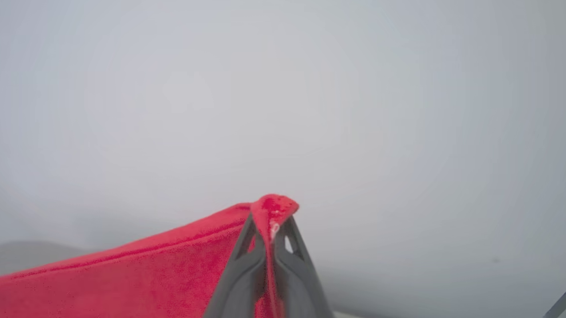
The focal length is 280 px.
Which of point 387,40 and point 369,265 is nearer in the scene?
point 387,40

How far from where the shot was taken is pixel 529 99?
0.28 metres

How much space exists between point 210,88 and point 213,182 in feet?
0.49

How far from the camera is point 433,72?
0.28m

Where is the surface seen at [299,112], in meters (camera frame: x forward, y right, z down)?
(0.340, 0.019, -0.055)

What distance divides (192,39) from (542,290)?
565 mm

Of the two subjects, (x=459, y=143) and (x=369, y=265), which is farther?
(x=369, y=265)

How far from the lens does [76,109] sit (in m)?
0.41

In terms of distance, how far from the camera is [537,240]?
354 millimetres

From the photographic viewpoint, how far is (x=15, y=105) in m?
0.44

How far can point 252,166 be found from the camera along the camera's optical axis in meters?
0.40

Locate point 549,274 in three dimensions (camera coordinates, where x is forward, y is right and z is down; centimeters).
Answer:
(37.6, 35.2, 15.2)

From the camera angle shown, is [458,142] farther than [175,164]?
No

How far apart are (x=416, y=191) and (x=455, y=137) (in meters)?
0.08

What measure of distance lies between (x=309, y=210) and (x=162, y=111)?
250 millimetres

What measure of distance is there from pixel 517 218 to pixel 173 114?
451mm

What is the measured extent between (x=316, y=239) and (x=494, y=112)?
277mm

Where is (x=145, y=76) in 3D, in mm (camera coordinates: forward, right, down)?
(360, -178, -107)

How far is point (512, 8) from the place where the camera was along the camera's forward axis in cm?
24.5

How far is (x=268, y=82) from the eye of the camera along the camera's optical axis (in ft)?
1.08

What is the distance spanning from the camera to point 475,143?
0.31 meters
